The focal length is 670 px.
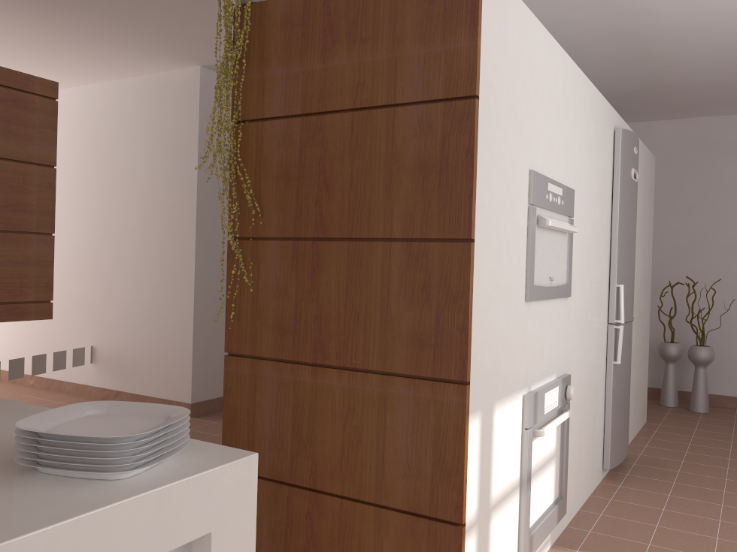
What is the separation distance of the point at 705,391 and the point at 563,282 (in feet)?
11.4

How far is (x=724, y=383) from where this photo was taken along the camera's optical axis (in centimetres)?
571

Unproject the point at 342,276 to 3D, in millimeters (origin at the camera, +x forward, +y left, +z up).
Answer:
(2070, 81, 0)

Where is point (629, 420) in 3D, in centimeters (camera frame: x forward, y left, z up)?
(398, -155, -86)

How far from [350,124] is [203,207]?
2.95 meters

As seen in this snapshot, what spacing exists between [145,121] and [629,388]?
3.83 m

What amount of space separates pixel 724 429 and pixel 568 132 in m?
3.25

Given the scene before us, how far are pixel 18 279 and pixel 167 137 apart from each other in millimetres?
1961

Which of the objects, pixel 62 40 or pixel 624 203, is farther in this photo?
pixel 62 40

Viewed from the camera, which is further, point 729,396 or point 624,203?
point 729,396

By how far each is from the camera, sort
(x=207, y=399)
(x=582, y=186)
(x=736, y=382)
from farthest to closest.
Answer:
(x=736, y=382) → (x=207, y=399) → (x=582, y=186)

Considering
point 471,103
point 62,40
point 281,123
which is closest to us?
point 471,103

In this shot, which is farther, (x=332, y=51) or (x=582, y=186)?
(x=582, y=186)

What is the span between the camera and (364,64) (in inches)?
80.0

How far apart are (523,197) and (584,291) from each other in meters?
1.03

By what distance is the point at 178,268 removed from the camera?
4808mm

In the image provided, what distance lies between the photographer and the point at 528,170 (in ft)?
7.50

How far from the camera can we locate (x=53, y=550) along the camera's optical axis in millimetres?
804

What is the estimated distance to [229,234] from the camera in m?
2.21

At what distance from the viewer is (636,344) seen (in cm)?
451

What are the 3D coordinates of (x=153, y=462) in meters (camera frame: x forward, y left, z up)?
(1.00, 0.32, -0.28)

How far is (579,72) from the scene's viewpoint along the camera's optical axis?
2869 mm

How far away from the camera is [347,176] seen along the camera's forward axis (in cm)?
206
